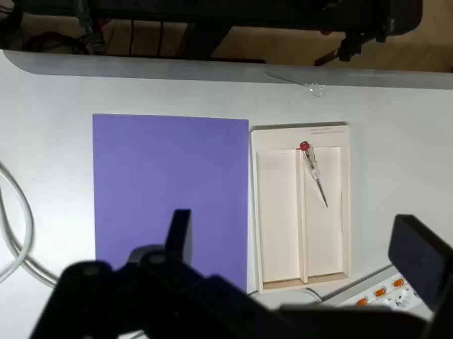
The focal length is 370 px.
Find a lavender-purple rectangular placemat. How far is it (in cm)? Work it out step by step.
Location: (171, 160)
Edge pixels: (95, 200), (247, 203)
Size in the image = √((247 − 95)² + (203 − 200)²) = 152 px
Physical size ≈ 25.5 cm
Depth = focal length × physical size / size in the image = 370 × 25.5 / 152 = 62.1 cm
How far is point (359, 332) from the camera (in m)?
0.09
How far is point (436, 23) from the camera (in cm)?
157.0
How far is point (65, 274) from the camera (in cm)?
10.6
